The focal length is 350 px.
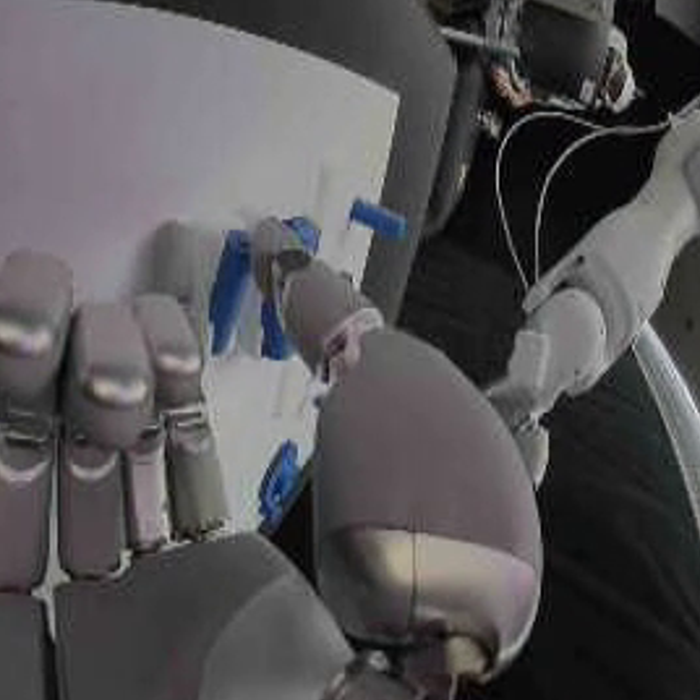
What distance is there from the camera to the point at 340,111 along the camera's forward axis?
22.0 cm

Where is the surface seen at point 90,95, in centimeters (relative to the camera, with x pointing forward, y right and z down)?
(7.1, -7.0, -6.1)

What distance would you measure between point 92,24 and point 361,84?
21.1cm

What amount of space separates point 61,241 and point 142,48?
0.188ft

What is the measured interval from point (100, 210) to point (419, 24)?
38.3 cm

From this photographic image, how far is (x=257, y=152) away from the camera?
15.4 cm

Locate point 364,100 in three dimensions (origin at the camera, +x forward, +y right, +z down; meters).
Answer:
(0.250, 0.019, -0.151)

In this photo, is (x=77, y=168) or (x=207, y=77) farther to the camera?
(x=207, y=77)

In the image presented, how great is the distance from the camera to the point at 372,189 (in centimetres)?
33.2

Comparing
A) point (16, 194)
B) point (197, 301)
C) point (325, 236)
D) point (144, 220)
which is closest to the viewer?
point (16, 194)

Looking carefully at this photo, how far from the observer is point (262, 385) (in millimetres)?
252

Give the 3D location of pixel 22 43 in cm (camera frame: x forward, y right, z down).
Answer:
(4.7, -7.5, -6.3)

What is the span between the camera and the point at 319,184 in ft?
0.729

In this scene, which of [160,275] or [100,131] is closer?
[100,131]

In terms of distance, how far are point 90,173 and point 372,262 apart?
370mm

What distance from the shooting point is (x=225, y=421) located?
0.220 metres

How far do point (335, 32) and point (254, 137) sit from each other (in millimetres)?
95

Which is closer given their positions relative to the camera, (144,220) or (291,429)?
(144,220)

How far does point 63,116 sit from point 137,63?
1.15 inches

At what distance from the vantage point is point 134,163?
0.311ft

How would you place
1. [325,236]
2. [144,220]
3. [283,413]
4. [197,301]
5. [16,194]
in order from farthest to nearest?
[283,413] → [325,236] → [197,301] → [144,220] → [16,194]

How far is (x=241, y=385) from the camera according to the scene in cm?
22.1

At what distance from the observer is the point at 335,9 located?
7.06 inches
